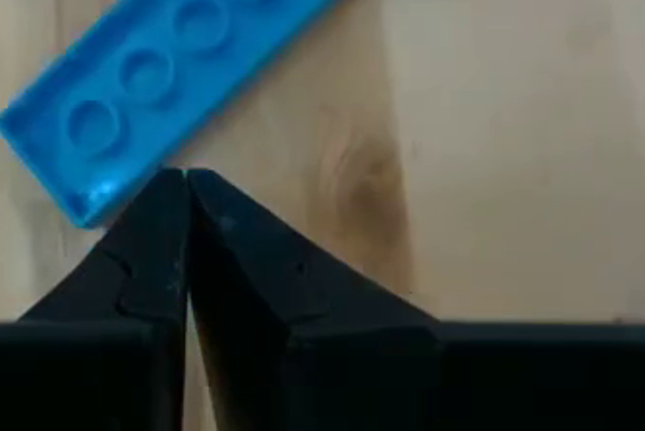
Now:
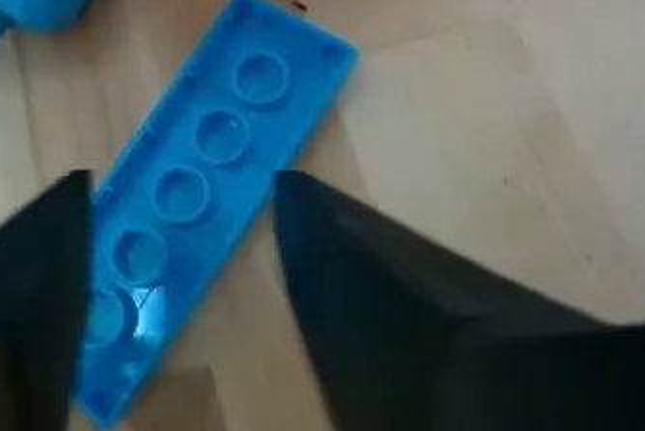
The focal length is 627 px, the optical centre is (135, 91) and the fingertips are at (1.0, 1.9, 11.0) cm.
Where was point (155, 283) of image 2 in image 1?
[154, 103]
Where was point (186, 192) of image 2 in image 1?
[205, 22]
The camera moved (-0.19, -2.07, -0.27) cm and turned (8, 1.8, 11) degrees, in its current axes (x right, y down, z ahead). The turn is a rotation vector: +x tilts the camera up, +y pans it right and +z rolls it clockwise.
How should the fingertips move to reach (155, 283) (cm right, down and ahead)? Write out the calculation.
In image 1: (154, 103)
Lens distortion: small
With the camera's turn undone = (154, 103) rotated by (-8, -1.8, -11) degrees = (145, 189)
Disparity in y = 189 - 283 = -94 px
Pixels from centre = 189 - 91 = 98 px
Depth = (focal length * move down - pixels from centre * move ahead) / disparity = (627 * (-2.07) - 98 * (-0.27)) / (-94) = (-1297.89 - (-26.46)) / (-94) = -1271.43 / (-94) = 13.5 cm
Right of the camera = (x - centre x) * depth / focal length = (155 - 135) * 13.5 / 627 = 0.4 cm
Down from the camera = (y - centre y) * depth / focal length = (283 - 91) * 13.5 / 627 = 4.1 cm
From the fingertips = (right, down, depth) - fingertips = (0.4, 4.1, 13.5) - (1.0, 1.9, 11.0) = (-0.6, 2.2, 2.5) cm
Is that point where the fingertips would close? no
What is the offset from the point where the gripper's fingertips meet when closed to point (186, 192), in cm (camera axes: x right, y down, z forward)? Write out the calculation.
In image 1: (205, 22)
Lens distortion: small
With the camera's turn undone = (205, 22) rotated by (-8, -1.8, -11) degrees = (179, 99)
Disparity in y = 99 - 192 = -93 px
Pixels from centre = 99 - 91 = 8 px
Depth = (focal length * move down - pixels from centre * move ahead) / disparity = (627 * (-2.07) - 8 * (-0.27)) / (-93) = (-1297.89 - (-2.16)) / (-93) = -1295.73 / (-93) = 13.9 cm
Right of the camera = (x - centre x) * depth / focal length = (186 - 135) * 13.9 / 627 = 1.1 cm
Down from the camera = (y - centre y) * depth / focal length = (192 - 91) * 13.9 / 627 = 2.2 cm
From the fingertips = (right, down, depth) - fingertips = (1.1, 2.2, 13.9) - (1.0, 1.9, 11.0) = (0.1, 0.3, 2.9) cm
Is that point where the fingertips would close? no
